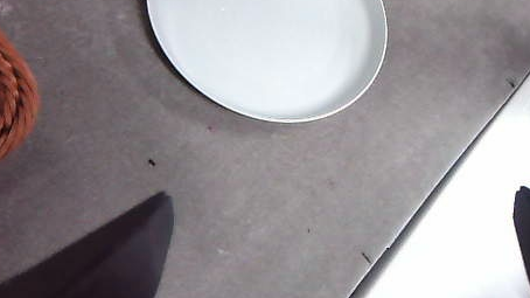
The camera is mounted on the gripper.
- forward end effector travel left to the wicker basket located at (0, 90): 14 centimetres
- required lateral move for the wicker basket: left
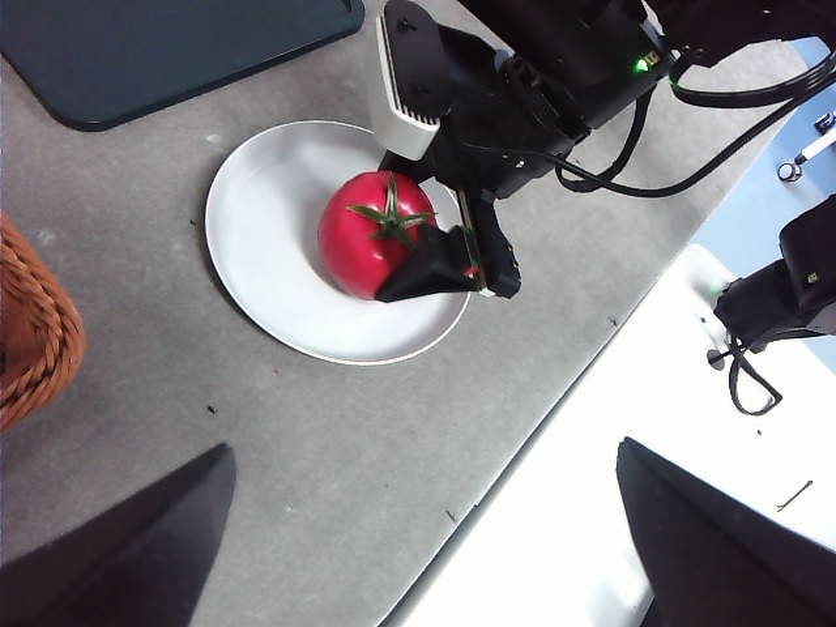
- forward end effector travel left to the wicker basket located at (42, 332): 14 centimetres
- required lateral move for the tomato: left
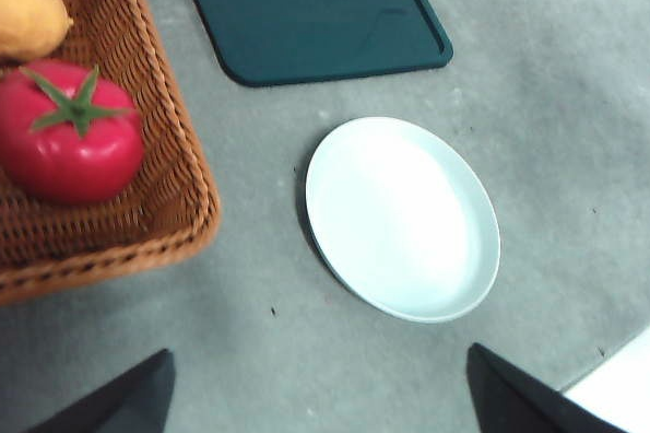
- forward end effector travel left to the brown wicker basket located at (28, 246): 18 centimetres
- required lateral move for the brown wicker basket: left
